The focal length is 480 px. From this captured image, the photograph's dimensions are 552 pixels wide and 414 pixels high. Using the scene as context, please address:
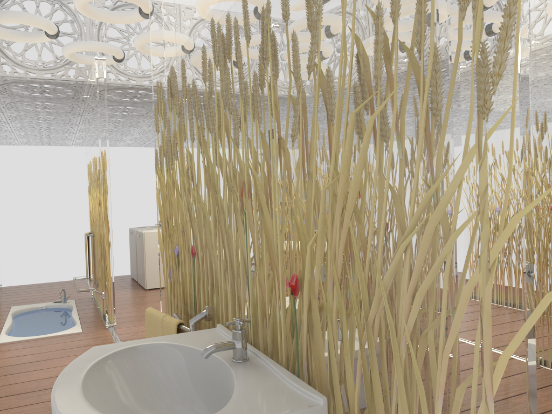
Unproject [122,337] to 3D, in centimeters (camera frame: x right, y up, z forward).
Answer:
(-138, -117, 428)

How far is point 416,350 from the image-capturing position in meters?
0.63

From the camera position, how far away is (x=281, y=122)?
0.97 meters

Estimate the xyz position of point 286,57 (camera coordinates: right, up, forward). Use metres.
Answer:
(0.02, 0.29, 0.94)

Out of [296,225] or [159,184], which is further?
[159,184]

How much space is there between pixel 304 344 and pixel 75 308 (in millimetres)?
5231

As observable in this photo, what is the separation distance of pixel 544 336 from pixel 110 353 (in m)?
3.00

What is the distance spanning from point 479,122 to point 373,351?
37 centimetres

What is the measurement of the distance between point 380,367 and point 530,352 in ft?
0.70

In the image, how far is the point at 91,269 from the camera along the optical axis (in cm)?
605

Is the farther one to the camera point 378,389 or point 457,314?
point 378,389

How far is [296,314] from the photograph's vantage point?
94cm

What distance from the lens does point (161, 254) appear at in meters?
2.11

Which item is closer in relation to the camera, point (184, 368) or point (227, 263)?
point (184, 368)

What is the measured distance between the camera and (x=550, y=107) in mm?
3076

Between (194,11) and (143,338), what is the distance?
3383 millimetres

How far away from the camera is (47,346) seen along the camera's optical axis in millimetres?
4081

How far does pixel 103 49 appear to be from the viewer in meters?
5.63

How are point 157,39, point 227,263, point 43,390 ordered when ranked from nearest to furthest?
point 227,263 → point 157,39 → point 43,390

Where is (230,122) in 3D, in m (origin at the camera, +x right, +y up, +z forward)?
(-0.12, 0.22, 1.24)

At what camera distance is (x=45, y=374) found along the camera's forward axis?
3403 millimetres

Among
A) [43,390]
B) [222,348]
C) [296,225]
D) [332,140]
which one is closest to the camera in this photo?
[332,140]

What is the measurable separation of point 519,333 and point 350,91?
417mm
